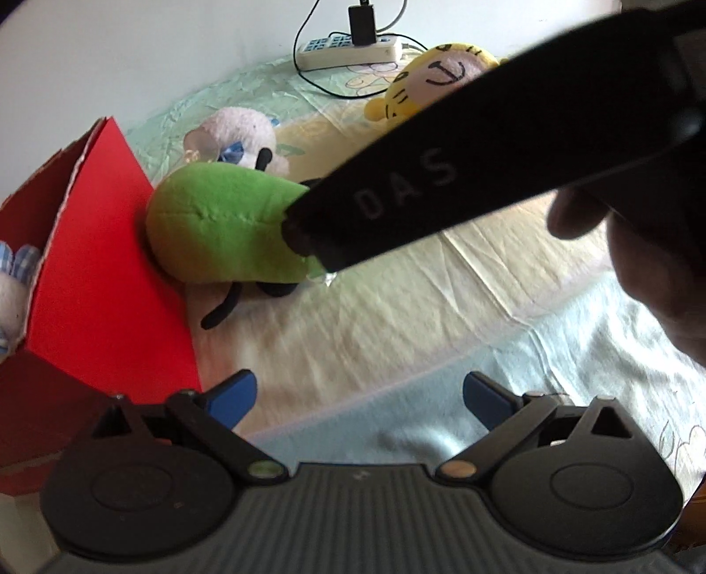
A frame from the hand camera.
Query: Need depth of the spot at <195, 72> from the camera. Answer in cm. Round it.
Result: I'd say 44 cm.
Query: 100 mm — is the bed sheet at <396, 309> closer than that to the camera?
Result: Nope.
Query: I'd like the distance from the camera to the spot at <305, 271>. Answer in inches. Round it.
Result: About 7 in.
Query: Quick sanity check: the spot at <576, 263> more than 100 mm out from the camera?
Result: Yep.
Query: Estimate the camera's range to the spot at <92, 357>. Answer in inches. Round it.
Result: I'd say 4 in.
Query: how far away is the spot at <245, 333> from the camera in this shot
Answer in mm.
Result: Somewhere near 199 mm.
